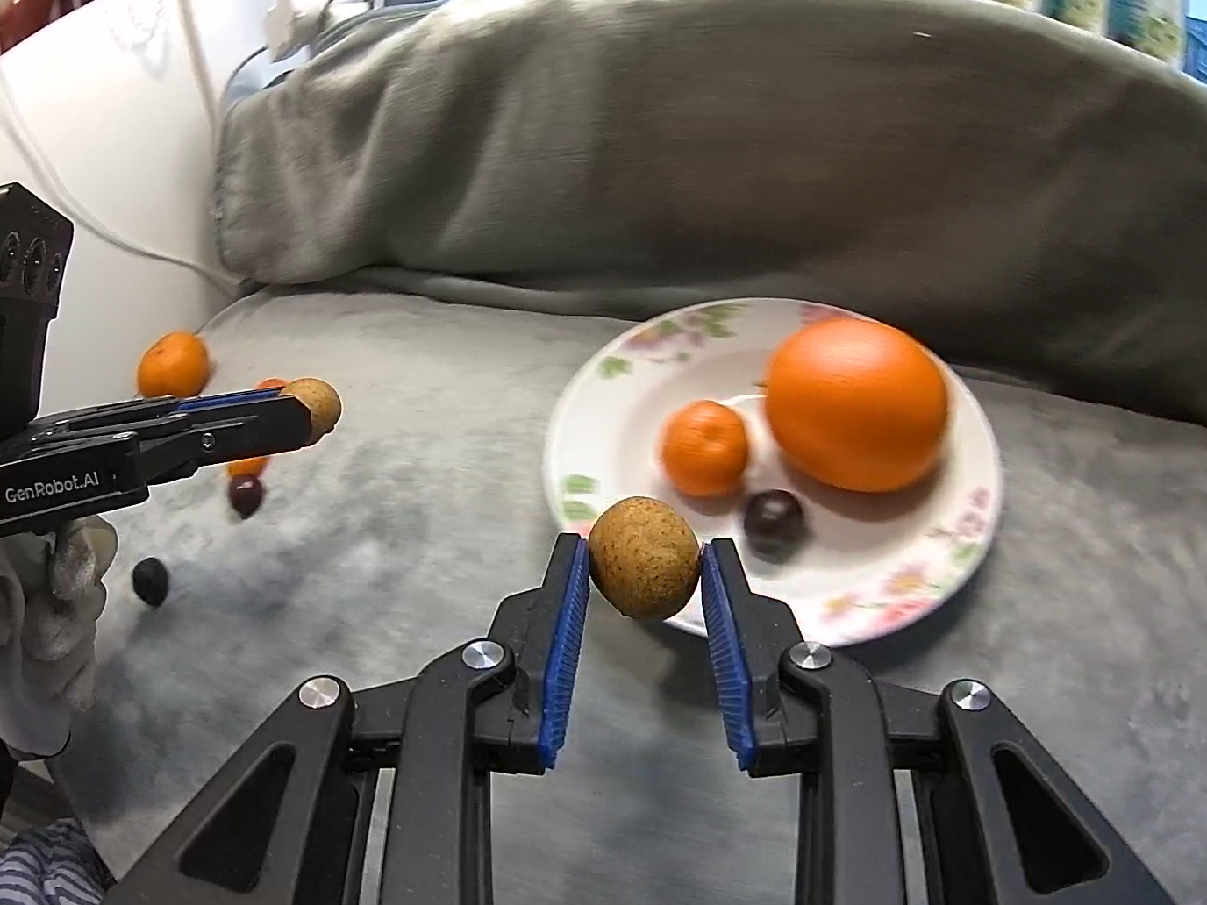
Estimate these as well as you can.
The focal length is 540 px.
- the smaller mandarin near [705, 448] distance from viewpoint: 8 inches
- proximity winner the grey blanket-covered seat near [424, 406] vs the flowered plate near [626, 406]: The flowered plate
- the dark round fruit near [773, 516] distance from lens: 7 inches
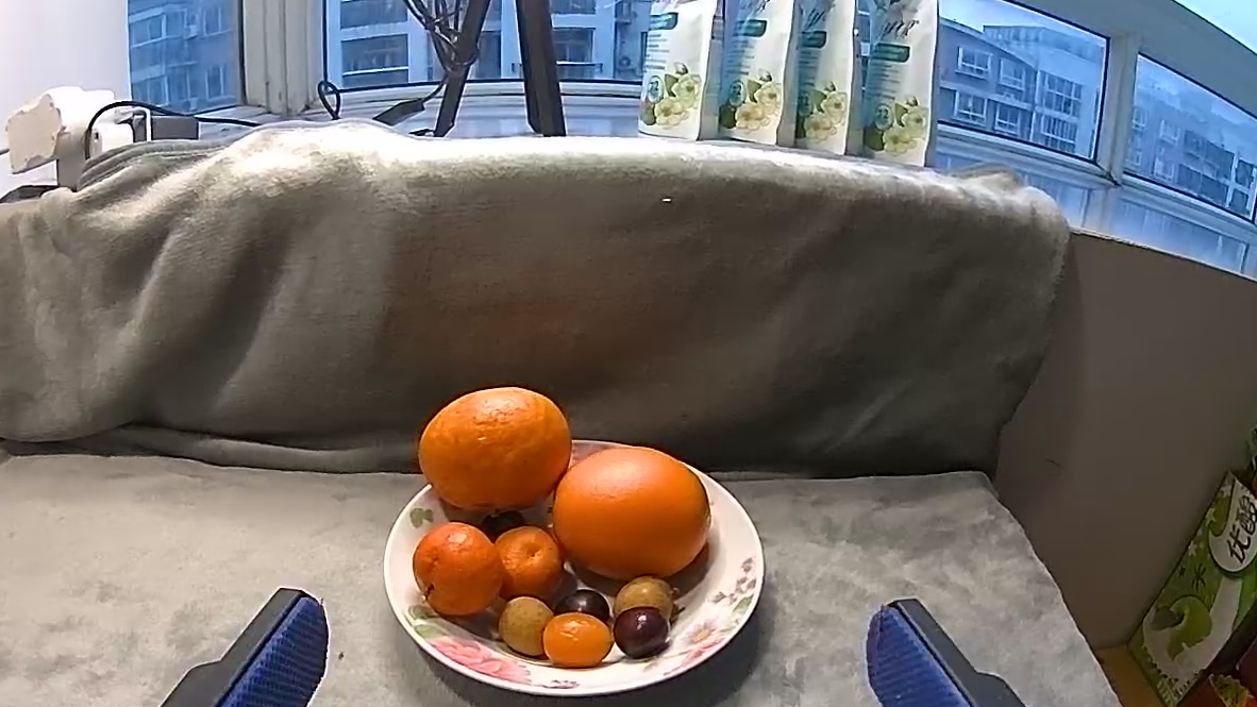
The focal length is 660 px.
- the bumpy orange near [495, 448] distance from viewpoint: 12 inches
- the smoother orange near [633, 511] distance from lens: 11 inches
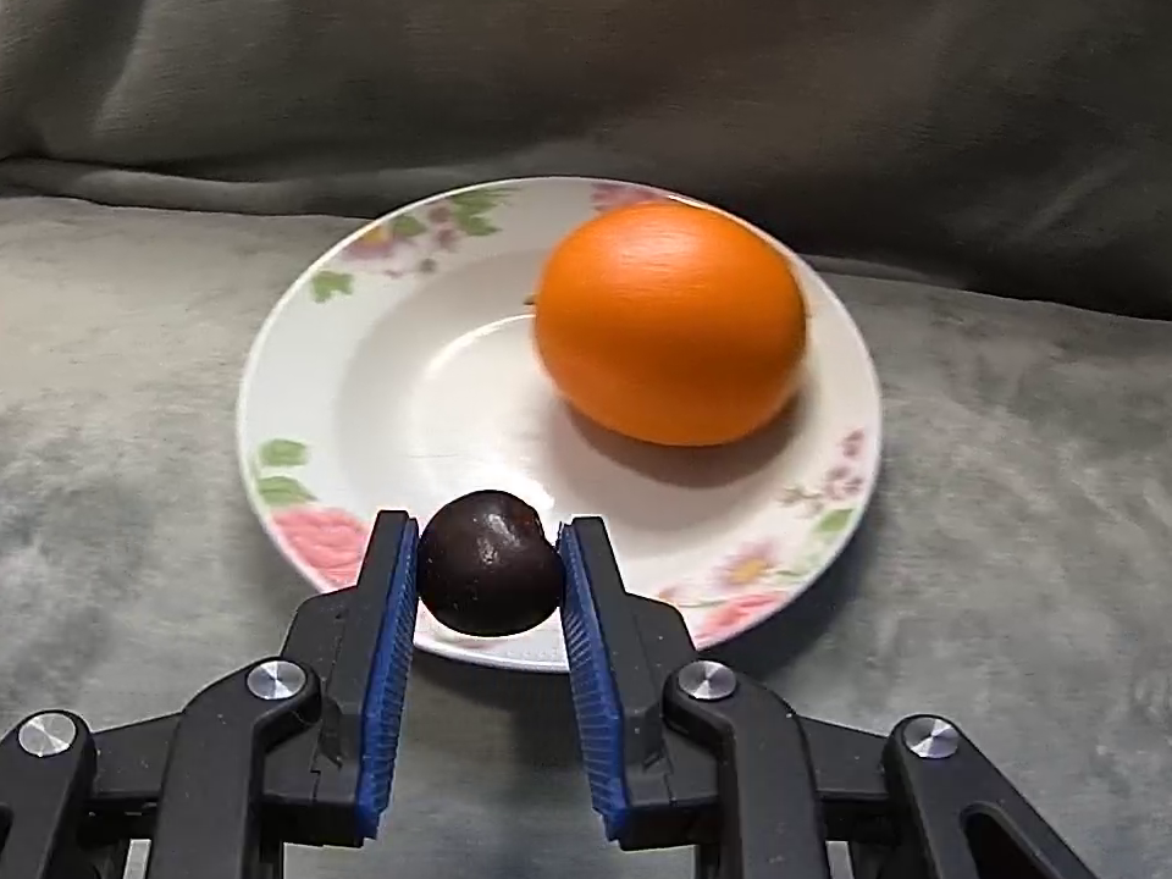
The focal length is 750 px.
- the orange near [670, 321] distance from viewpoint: 7 inches
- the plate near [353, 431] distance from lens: 9 inches
